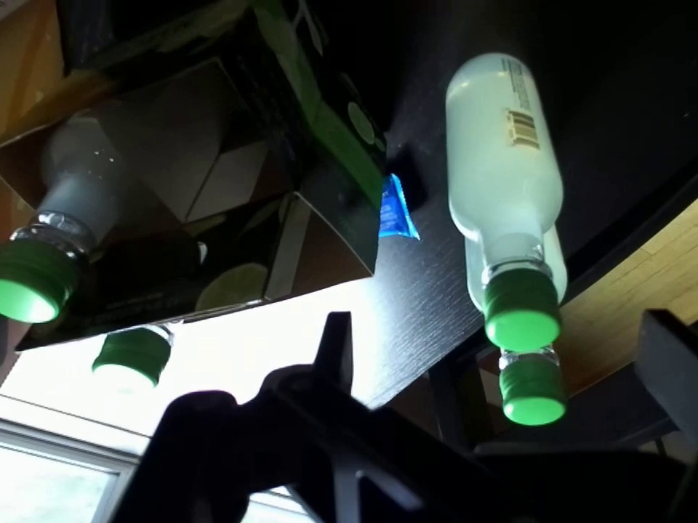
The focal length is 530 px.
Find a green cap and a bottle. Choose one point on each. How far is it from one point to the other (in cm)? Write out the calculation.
Green cap: pixel (27, 280), depth ≈ 16.9 cm
Bottle: pixel (502, 171), depth ≈ 22.0 cm
Gap in the image plane ≈ 16.6 cm
Depth gap = 22.0 − 16.9 = 5.1 cm
Total distance = √(gap in the image plane² + depth gap²) = √(16.6² + 5.1²) = 17.4 cm
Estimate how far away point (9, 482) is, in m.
1.072
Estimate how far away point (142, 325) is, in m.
0.179
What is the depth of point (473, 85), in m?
0.257
